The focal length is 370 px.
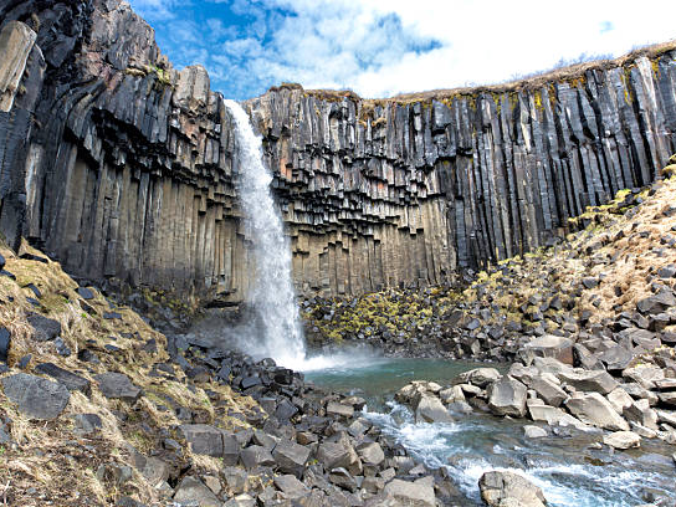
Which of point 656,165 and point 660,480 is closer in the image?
point 660,480

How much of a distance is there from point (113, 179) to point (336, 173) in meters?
13.3

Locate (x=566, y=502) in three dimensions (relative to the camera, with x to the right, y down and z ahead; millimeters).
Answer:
(3138, 3436, 5197)

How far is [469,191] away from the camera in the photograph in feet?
84.4

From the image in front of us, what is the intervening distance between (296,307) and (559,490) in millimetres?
18890

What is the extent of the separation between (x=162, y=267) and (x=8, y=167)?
9626 mm

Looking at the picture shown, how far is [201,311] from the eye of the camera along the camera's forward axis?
18448 millimetres

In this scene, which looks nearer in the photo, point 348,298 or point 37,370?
point 37,370

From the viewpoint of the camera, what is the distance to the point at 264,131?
22.4 meters

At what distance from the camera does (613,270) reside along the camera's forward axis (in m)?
15.5

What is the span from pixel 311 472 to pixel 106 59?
57.3 ft

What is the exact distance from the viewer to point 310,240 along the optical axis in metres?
25.7

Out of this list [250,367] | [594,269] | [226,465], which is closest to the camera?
[226,465]

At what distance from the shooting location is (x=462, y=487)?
18.9ft

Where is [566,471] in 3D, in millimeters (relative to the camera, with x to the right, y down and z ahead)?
(3631, 3480, 6014)

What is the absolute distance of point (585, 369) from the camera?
10274 millimetres

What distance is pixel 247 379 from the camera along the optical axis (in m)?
9.08

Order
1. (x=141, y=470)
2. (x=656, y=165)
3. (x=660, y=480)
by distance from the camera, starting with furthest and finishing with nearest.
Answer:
(x=656, y=165) → (x=660, y=480) → (x=141, y=470)

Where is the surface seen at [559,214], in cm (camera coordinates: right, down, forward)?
(1328, -236, 2260)

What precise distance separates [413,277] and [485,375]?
15.9 m

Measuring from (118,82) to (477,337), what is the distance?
19.4m

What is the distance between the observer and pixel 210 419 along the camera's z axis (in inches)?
227

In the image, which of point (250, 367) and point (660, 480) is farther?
point (250, 367)
